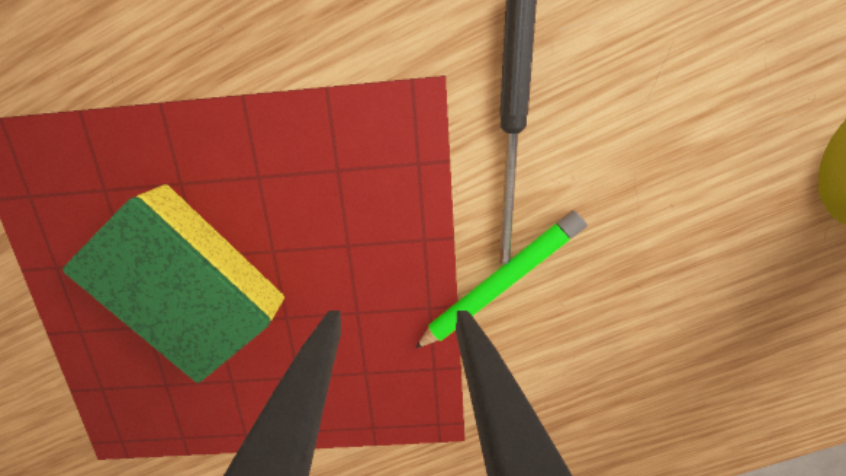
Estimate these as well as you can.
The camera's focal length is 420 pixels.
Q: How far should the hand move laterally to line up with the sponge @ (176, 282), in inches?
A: 5.1 to the left
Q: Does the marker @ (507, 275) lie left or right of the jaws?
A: right
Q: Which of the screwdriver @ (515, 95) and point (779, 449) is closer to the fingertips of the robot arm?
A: screwdriver @ (515, 95)
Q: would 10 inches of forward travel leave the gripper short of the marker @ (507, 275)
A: No
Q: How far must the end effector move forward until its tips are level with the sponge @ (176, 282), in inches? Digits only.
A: 4.6
